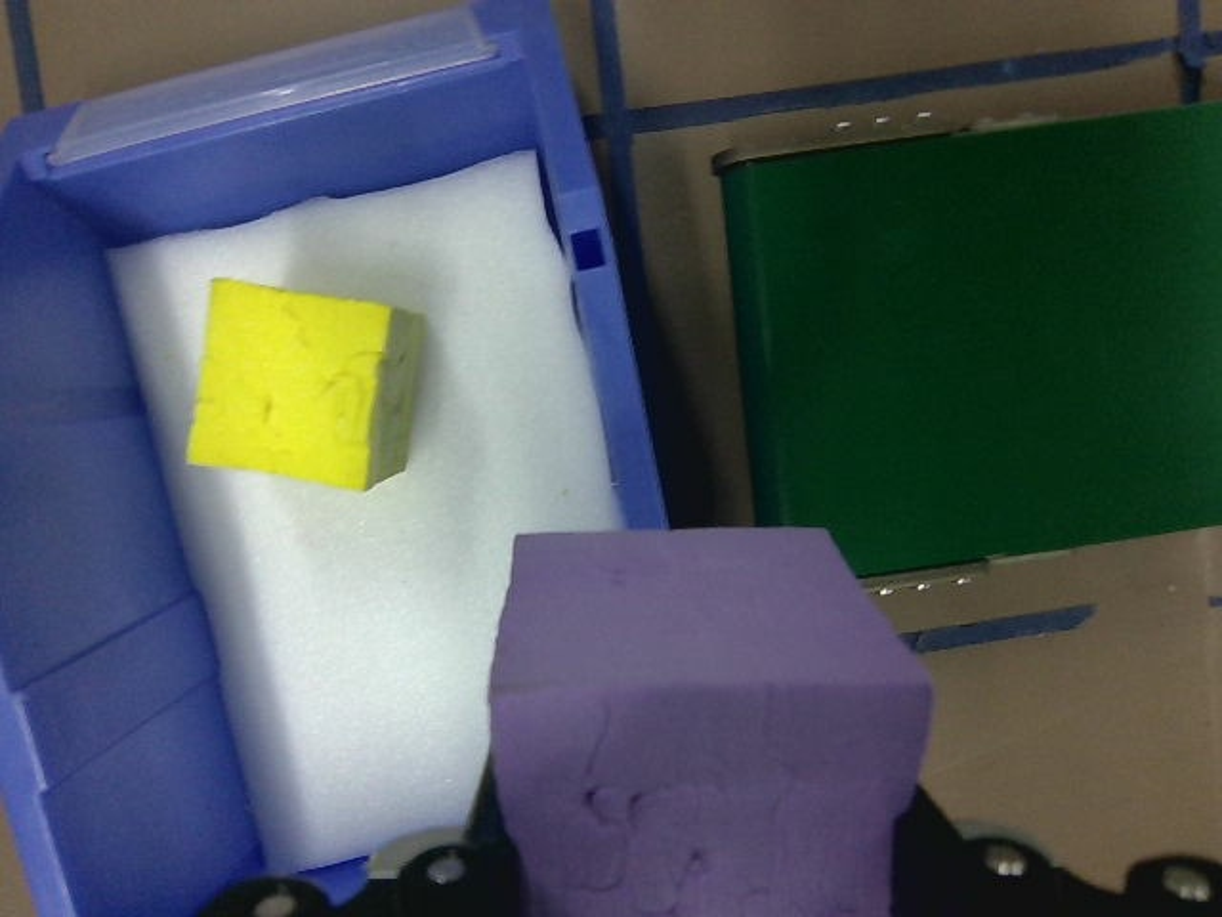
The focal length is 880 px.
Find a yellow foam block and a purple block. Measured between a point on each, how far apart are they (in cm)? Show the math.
Yellow foam block: at (308, 377), depth ~ 28.7 cm
Purple block: at (711, 707), depth ~ 11.8 cm
Difference across the image ~ 12.8 cm
Depth difference = 28.7 - 11.8 = 16.9 cm
Straight-line distance = sqrt(difference across the image**2 + depth difference**2) = sqrt(12.8**2 + 16.9**2) = 21.2 cm
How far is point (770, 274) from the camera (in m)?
0.308
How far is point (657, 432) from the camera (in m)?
0.383
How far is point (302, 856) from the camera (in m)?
0.360
